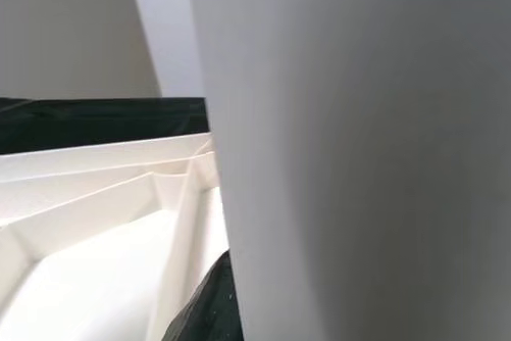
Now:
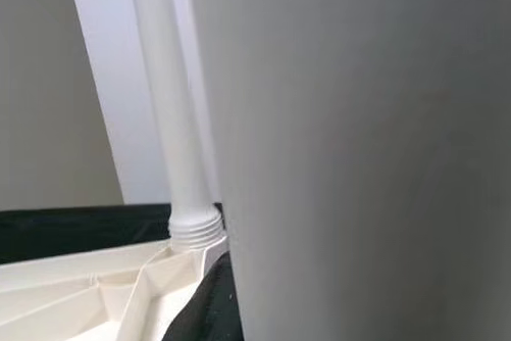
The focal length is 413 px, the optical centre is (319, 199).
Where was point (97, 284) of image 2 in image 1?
[148, 172]
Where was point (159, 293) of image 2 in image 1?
[208, 186]
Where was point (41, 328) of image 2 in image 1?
[97, 212]
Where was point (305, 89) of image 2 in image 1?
out of view
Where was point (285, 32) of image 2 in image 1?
out of view
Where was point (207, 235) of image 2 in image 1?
hidden
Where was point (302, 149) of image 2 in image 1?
out of view
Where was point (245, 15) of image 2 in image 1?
out of view
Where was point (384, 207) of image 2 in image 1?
out of view
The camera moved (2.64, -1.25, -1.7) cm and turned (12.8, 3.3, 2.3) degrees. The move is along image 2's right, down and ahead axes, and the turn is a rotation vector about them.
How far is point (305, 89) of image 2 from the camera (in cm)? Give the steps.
Same point in image 1: out of view, so can't triangulate
Depth by eye ≈ 4.6 cm
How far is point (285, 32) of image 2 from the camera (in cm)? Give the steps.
Same point in image 1: out of view, so can't triangulate
Depth by eye ≈ 4.4 cm
